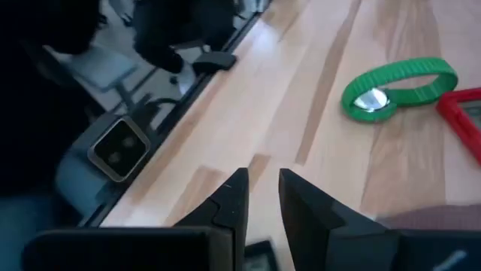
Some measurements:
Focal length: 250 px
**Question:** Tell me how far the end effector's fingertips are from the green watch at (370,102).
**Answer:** 14.3 centimeters.

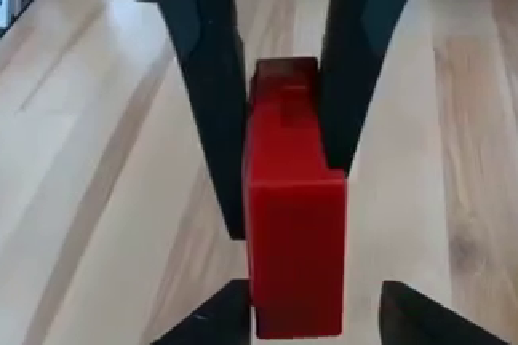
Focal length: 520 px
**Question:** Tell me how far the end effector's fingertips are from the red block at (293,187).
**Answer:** 3.7 centimeters.

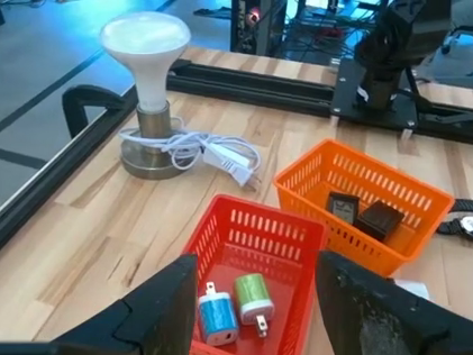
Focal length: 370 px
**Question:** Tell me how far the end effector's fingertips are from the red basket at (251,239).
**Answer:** 26.5 centimeters.

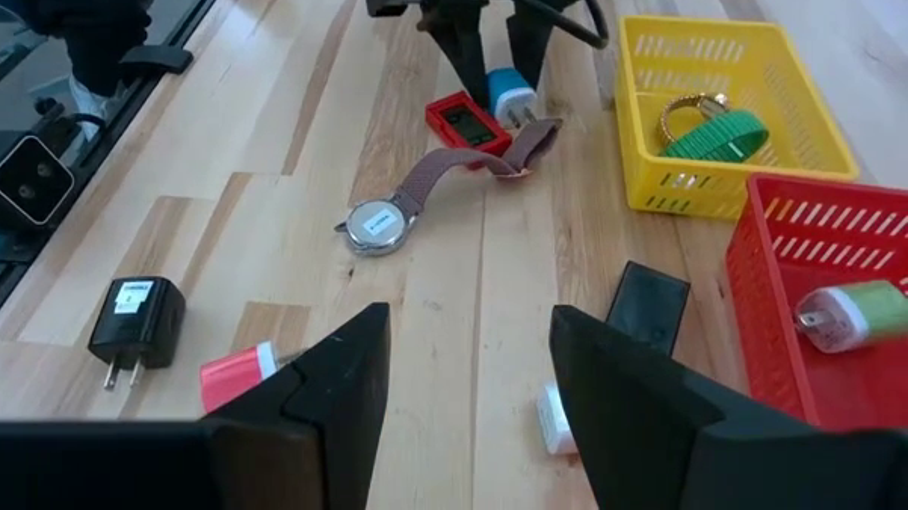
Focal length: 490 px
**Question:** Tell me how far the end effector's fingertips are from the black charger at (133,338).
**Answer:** 19.9 centimeters.

